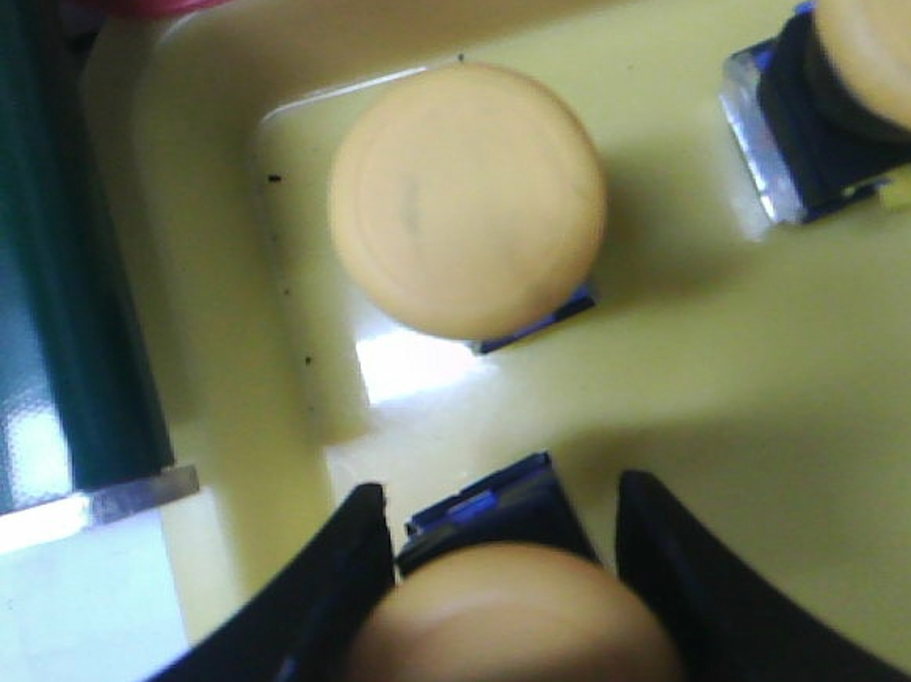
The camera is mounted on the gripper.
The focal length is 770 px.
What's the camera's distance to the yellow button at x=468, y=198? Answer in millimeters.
103 millimeters.
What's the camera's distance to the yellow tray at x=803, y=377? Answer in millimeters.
169 millimeters.
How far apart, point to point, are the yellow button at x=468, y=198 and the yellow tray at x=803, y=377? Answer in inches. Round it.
4 inches.
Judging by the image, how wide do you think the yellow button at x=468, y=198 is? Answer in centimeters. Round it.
4 centimeters.
